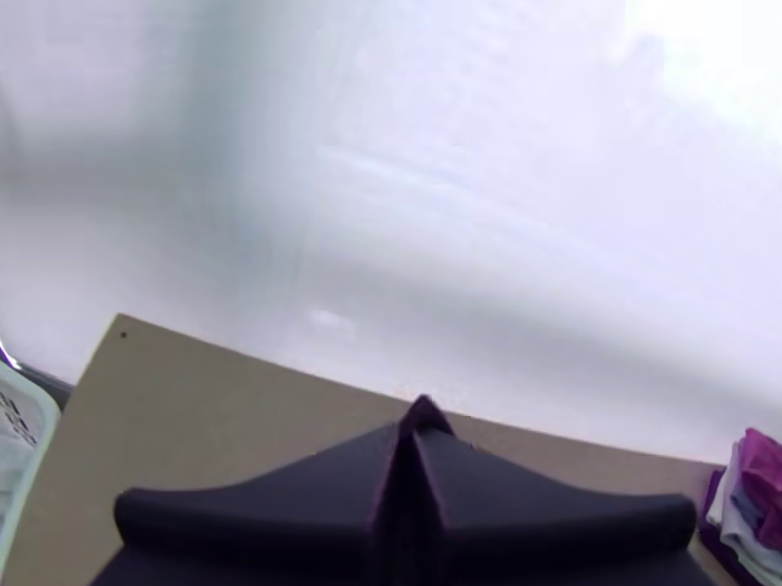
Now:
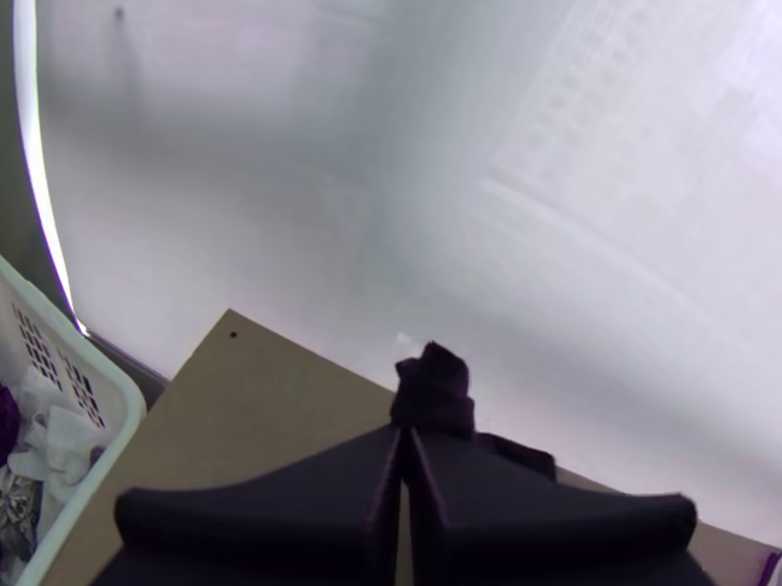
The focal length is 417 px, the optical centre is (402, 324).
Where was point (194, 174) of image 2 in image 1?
[73, 196]
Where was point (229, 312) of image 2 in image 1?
[120, 316]
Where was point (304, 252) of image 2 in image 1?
[174, 249]
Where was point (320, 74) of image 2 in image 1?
[154, 88]
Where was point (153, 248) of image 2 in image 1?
[54, 271]
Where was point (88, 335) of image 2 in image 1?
[19, 367]
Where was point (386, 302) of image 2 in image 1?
[252, 282]
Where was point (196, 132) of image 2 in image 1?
[68, 158]
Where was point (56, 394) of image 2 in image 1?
out of view
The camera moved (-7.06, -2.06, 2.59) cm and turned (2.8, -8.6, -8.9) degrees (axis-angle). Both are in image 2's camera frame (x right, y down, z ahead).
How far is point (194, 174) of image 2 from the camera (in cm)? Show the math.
Match in image 1: (73, 196)
Lens distortion: too large to triangulate
Estimated depth ≈ 36.2 cm
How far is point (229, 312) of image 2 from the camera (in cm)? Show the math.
Match in image 1: (120, 316)
Lens distortion: too large to triangulate
Estimated depth ≈ 42.2 cm
